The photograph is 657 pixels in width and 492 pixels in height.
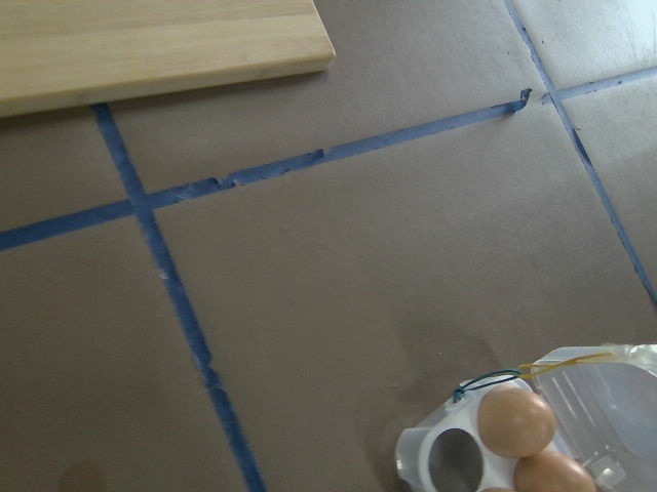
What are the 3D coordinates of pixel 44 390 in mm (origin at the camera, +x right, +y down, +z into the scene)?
(-146, 73, 245)

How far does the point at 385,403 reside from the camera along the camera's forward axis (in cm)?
31.5

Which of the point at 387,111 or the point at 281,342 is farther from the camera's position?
the point at 387,111

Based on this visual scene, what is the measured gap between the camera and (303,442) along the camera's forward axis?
11.36 inches

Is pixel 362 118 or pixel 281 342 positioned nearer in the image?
pixel 281 342

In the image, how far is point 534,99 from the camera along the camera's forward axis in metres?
0.454

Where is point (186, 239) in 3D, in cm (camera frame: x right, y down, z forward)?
(-8.7, -0.6, 29.2)

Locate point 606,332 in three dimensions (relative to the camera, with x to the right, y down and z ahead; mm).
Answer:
(238, 72, 410)

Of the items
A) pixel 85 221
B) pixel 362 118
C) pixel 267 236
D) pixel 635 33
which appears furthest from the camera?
pixel 635 33

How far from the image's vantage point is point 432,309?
0.349 m

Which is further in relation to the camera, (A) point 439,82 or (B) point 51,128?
(A) point 439,82

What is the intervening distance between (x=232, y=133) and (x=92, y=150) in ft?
0.284

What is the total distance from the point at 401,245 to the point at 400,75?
0.148 m

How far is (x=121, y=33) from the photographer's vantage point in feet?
0.960

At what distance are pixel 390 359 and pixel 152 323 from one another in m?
0.156

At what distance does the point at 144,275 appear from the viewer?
0.278m

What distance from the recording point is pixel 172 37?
30.6 centimetres

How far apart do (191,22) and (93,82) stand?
0.257ft

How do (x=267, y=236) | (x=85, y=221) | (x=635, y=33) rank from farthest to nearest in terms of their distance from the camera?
(x=635, y=33), (x=267, y=236), (x=85, y=221)

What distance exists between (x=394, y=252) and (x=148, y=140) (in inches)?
7.19

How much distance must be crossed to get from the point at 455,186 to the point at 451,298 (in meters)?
0.094

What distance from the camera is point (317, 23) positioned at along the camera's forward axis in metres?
0.354

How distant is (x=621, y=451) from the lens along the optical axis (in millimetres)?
316
